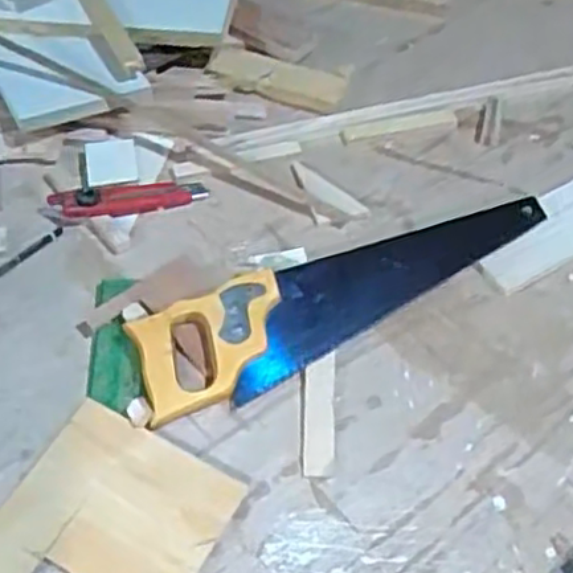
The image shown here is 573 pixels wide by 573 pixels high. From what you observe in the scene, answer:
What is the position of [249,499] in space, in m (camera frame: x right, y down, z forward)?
(-0.029, 0.165, 0.654)

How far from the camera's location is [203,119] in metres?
0.897

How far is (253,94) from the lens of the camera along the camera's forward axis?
92.3 centimetres

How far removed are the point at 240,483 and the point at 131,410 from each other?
0.107m

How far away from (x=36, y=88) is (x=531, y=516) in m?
0.634

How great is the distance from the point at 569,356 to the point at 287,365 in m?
0.247

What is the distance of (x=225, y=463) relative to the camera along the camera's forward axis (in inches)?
26.49

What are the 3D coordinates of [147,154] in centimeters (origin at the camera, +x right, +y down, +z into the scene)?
(-14.4, -13.7, 86.9)

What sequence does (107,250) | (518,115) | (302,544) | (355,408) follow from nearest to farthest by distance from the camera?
(302,544)
(355,408)
(107,250)
(518,115)

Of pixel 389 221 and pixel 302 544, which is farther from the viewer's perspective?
pixel 389 221

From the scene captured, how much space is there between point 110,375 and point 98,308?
0.210 feet

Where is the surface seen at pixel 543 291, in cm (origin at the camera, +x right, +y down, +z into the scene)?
(23.5, 0.5, 79.1)

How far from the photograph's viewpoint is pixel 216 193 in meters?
0.845

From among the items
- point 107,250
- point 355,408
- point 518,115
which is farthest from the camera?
point 518,115

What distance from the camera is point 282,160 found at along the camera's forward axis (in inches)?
34.24

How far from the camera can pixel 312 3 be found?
1031 mm

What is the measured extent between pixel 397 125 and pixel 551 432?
37.0cm

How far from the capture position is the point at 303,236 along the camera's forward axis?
816 millimetres

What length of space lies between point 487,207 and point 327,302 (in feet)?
0.666

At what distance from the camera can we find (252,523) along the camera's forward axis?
2.114 feet

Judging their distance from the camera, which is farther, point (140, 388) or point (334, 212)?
point (334, 212)

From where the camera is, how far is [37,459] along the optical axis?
0.664 m
